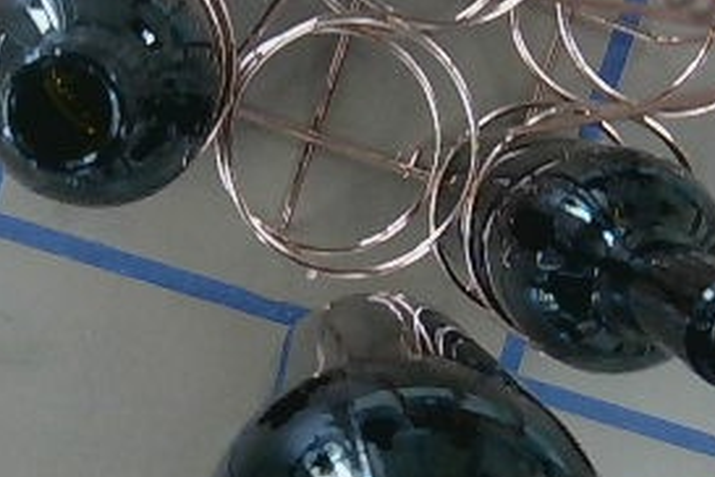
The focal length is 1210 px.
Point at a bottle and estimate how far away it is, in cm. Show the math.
Position in the image: (601, 250)
Opposite edges: (625, 369), (654, 159)
Size in the image = √((654 − 625)² + (369 − 159)²) = 212 px
Real size ≈ 6.6 cm
Distance = focal length × real size / size in the image = 1210 × 6.6 / 212 = 37.7 cm
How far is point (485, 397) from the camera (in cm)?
19.8
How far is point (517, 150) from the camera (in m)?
0.419
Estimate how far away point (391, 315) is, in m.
0.358
